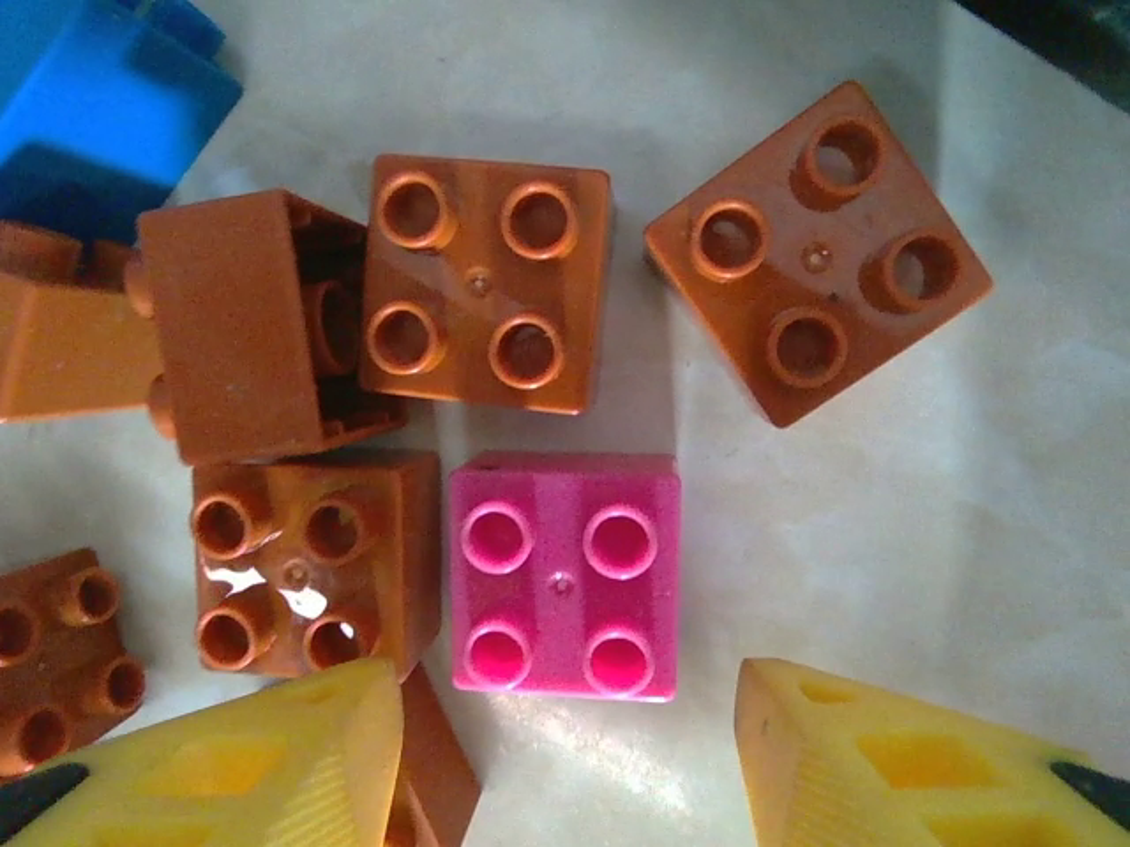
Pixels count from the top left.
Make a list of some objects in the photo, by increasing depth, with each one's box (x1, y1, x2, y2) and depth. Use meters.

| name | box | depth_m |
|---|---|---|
| brown toy block | [127, 191, 404, 466] | 0.082 |
| brown toy block | [646, 83, 992, 427] | 0.085 |
| brown toy block | [360, 155, 611, 413] | 0.089 |
| blue toy block | [0, 0, 242, 244] | 0.093 |
| pink toy block | [448, 452, 680, 701] | 0.093 |
| brown toy block | [0, 221, 161, 422] | 0.094 |
| brown toy block | [191, 452, 440, 678] | 0.097 |
| brown toy block | [385, 665, 480, 847] | 0.106 |
| brown toy block | [0, 549, 145, 782] | 0.110 |

